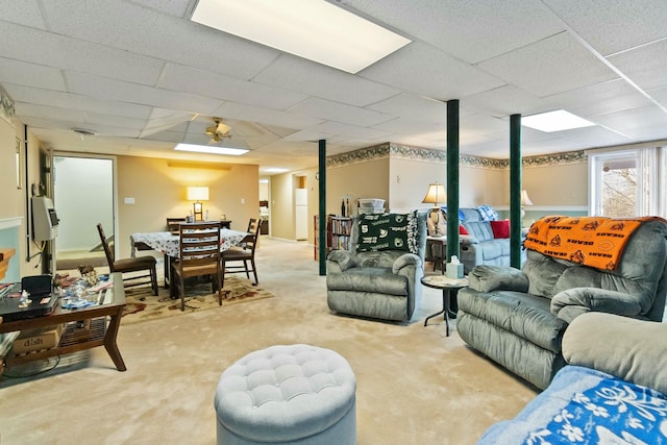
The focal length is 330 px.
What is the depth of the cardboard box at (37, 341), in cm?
217.4
